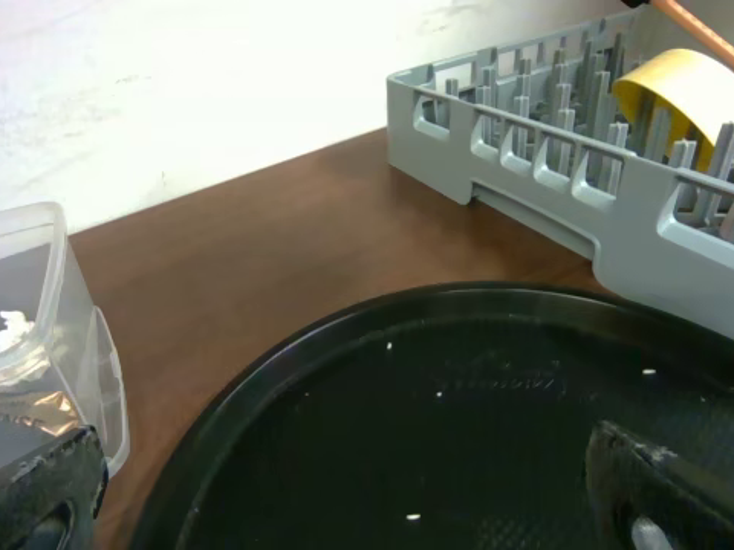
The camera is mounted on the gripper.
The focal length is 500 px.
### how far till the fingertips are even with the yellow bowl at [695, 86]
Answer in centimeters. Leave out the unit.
35.0

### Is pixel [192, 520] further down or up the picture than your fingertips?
down

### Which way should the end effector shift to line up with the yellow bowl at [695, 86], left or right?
right

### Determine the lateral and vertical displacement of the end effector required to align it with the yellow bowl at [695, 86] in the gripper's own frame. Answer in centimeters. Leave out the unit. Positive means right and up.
[27.7, 3.6]

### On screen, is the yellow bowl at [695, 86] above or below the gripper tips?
above

